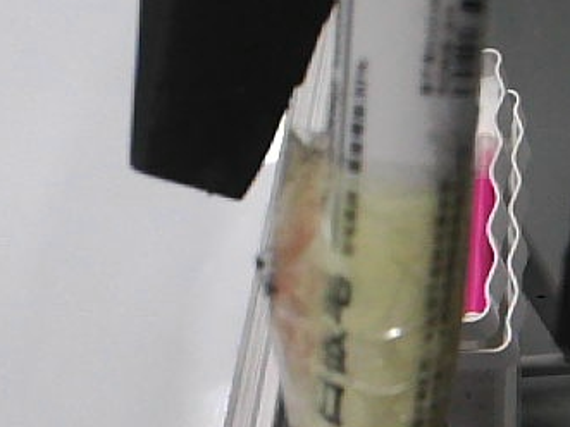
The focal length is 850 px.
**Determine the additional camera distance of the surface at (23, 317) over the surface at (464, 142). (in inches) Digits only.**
8.1

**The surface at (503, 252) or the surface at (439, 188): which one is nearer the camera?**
surface at (439, 188)

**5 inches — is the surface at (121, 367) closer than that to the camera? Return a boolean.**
False

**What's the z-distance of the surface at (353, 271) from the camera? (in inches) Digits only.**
3.5

